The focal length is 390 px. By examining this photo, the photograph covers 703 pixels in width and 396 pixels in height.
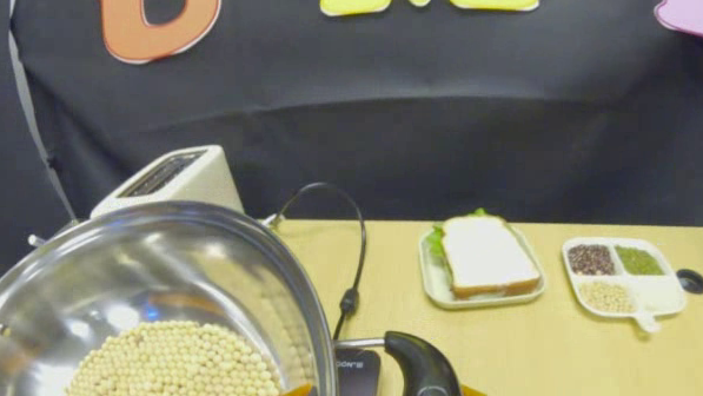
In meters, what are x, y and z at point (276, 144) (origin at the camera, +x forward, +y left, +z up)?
(0.691, 0.140, 0.115)

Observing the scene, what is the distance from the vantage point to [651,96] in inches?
20.23

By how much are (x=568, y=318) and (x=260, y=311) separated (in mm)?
349

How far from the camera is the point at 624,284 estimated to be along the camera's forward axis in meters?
0.37

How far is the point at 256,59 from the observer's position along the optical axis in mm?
620

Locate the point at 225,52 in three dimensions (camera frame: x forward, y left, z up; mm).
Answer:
(612, 227, 301)

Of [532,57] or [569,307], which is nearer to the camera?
[569,307]

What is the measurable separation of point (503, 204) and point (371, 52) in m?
0.40

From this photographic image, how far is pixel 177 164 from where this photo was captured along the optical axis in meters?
0.52

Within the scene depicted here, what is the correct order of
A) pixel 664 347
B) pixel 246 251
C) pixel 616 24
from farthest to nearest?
pixel 616 24 > pixel 664 347 > pixel 246 251

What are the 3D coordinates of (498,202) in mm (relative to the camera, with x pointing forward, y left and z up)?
(679, -277, -4)

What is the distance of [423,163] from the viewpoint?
0.67 m

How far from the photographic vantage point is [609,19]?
47.7 centimetres

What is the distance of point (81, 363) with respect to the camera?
0.655 ft

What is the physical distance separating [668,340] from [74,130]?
110.6cm

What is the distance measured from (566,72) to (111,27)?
83.2 cm

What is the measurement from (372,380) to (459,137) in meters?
0.49

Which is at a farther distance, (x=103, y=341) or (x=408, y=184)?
(x=408, y=184)

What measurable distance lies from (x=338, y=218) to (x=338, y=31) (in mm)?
399

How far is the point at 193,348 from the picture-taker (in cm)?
21.0

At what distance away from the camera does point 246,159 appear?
2.331 feet

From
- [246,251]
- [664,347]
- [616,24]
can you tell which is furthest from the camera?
[616,24]

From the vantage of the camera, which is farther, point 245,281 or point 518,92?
point 518,92
